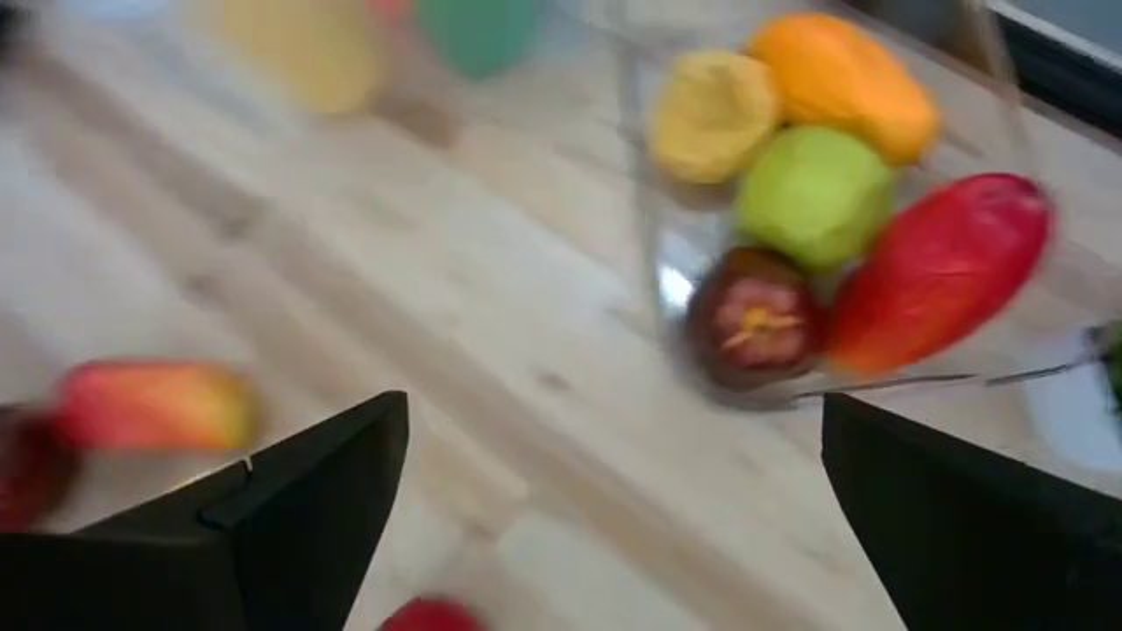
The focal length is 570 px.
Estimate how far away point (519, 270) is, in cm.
35.8
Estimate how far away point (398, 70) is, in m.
0.392
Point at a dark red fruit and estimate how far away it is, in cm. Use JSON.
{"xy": [37, 456], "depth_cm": 33.8}
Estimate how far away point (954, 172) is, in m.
0.330
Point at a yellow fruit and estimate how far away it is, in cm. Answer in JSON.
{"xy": [714, 120], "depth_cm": 30.2}
